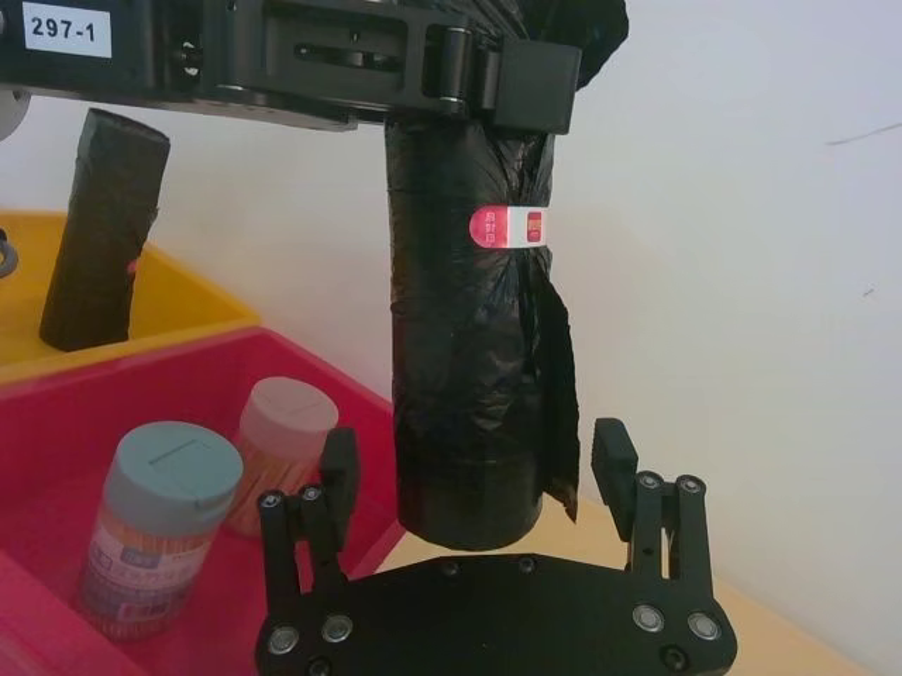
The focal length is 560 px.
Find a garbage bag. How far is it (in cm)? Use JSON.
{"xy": [486, 416], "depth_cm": 13.8}
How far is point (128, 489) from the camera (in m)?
0.21
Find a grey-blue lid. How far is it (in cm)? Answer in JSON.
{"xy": [174, 478], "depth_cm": 21.7}
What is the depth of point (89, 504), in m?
0.28
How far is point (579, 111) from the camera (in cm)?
36.3
